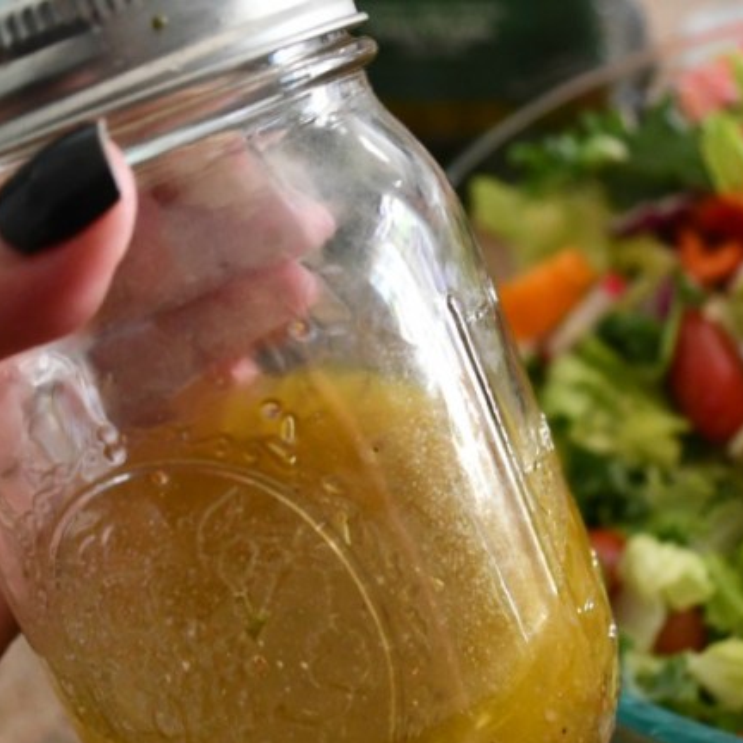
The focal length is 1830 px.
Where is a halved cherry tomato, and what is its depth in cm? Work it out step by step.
Location: (709, 379)
Edges: (690, 312), (728, 441)
Apparent span = √((728 - 690)² + (441 - 312)²) = 134 px
Physical span ≈ 3.1 cm
Depth = focal length × physical span / apparent span = 1830 × 3.1 / 134 = 42.3 cm
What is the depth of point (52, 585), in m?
0.28
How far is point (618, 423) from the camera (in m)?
0.43
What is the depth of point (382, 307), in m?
0.28
